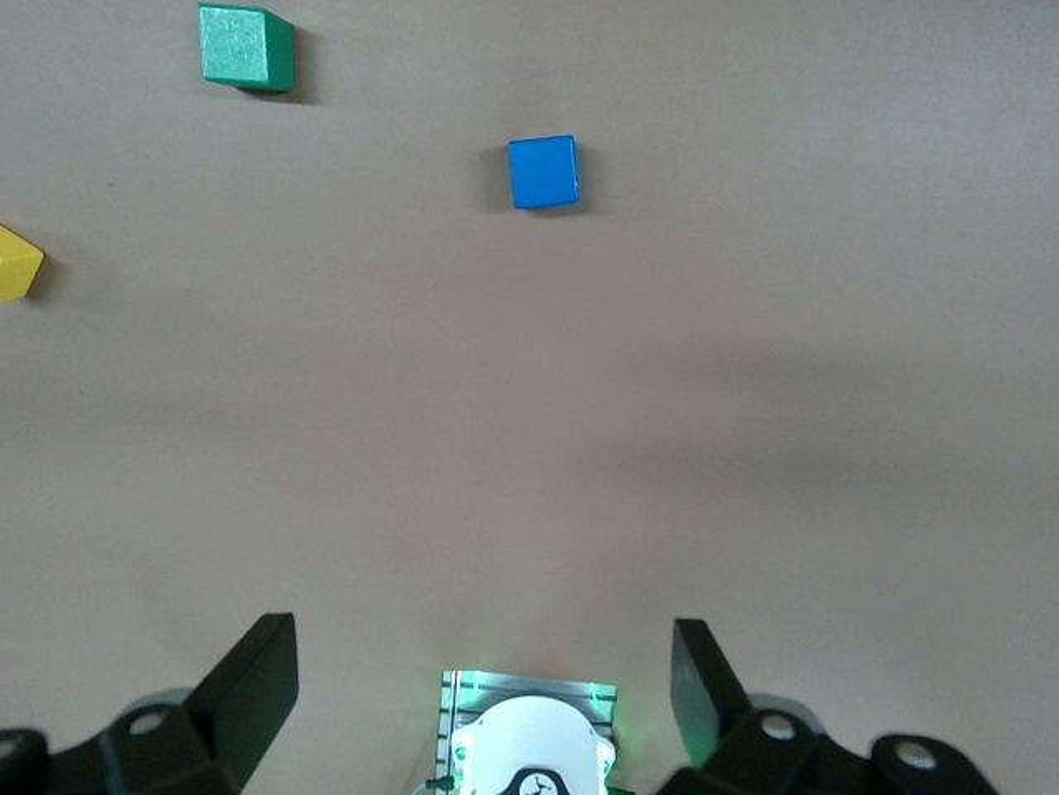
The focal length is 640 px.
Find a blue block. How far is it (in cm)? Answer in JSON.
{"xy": [541, 171], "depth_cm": 48.4}
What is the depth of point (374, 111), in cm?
51.7
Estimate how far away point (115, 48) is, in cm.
50.3
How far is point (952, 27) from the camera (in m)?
0.489
